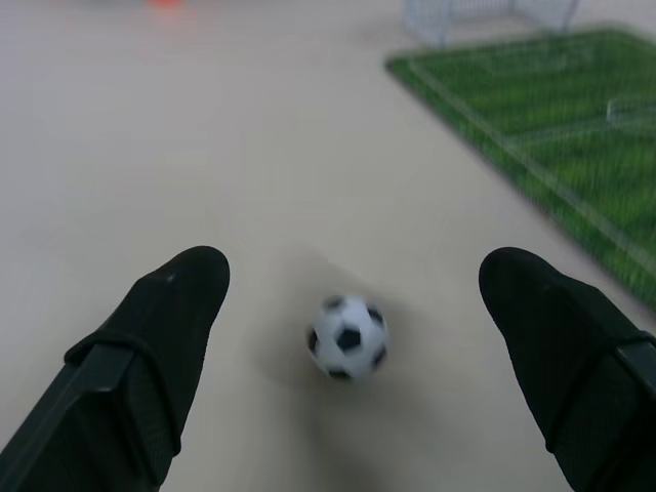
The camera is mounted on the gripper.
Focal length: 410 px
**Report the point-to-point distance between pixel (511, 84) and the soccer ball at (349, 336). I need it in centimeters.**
About 21.5 centimeters

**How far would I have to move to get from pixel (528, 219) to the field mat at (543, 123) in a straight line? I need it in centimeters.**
About 8.3 centimeters

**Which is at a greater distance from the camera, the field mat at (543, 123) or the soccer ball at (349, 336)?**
The field mat

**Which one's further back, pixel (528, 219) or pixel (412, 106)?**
Pixel (412, 106)

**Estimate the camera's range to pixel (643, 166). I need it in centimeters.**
About 18.4 centimeters

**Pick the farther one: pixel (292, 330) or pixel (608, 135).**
Pixel (608, 135)

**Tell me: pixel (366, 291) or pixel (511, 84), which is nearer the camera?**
Pixel (366, 291)

